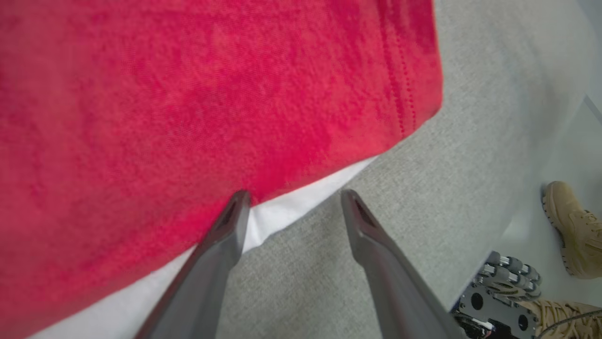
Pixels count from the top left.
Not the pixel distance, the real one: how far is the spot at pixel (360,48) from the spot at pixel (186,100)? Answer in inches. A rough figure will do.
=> 4
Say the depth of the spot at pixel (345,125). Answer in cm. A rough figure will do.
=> 12
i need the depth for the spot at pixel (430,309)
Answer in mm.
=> 57
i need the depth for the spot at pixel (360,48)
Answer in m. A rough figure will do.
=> 0.13
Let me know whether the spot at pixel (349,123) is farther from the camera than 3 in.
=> Yes.
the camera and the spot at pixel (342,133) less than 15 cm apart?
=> Yes.
